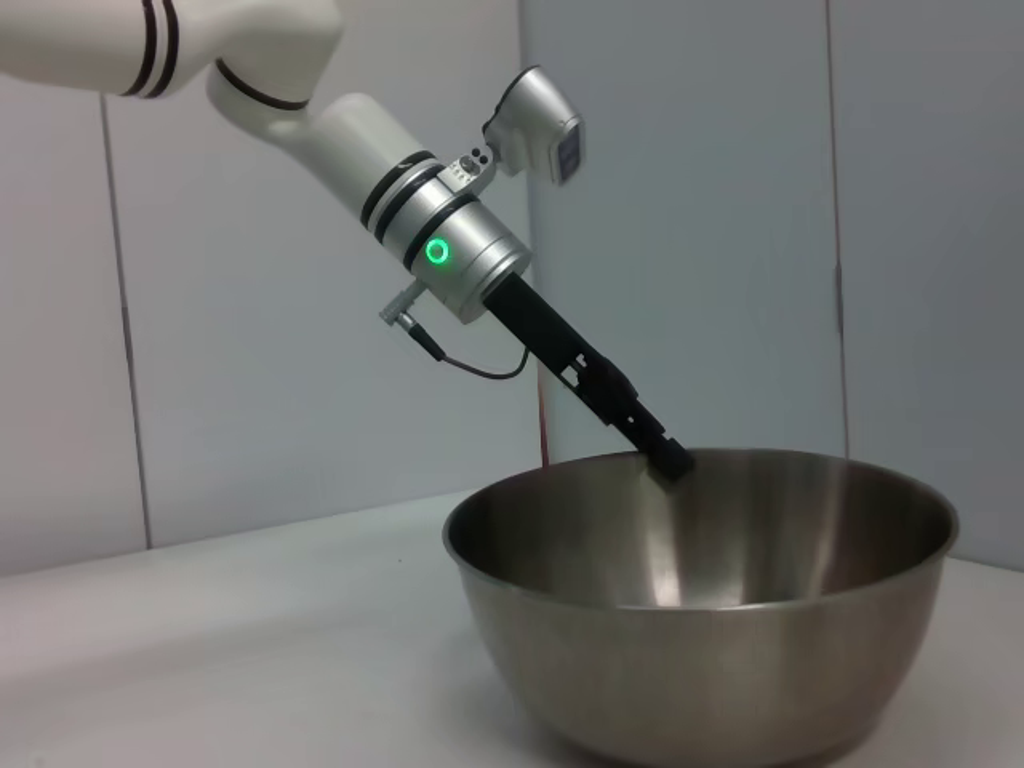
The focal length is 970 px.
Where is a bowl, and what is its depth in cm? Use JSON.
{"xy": [724, 620], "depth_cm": 33.5}
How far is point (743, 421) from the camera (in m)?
0.81
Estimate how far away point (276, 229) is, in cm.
86.5
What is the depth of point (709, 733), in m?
0.35
